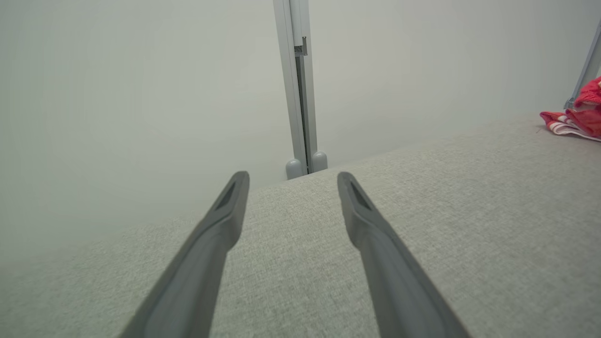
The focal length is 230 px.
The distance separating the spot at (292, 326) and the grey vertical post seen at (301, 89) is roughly 17.6 inches.
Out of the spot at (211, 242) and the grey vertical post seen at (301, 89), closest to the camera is the spot at (211, 242).
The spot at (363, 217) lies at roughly 2.9 inches from the camera.
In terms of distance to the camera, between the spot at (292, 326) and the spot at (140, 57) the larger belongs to the spot at (140, 57).
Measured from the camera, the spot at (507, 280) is 5.2 inches away.
